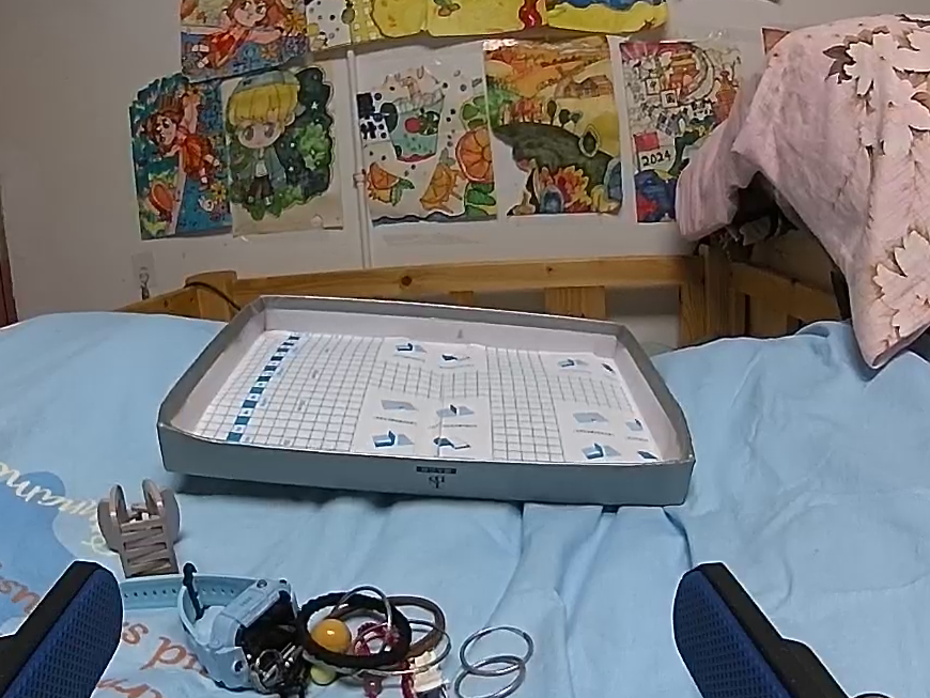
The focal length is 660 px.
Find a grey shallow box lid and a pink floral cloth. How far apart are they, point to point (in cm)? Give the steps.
Grey shallow box lid: pixel (508, 480), depth: about 38.5 cm
Pink floral cloth: pixel (912, 200), depth: about 41.6 cm
Offset across the image: about 43.0 cm
Depth offset = 41.6 - 38.5 = 3.1 cm
Total distance = sqrt(offset across the image^2 + depth offset^2) = sqrt(43.0^2 + 3.1^2) = 43.1 cm
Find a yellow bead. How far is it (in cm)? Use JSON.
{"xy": [330, 635], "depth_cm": 27.3}
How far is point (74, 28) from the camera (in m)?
1.33
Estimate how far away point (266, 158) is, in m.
1.34
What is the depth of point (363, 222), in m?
1.33
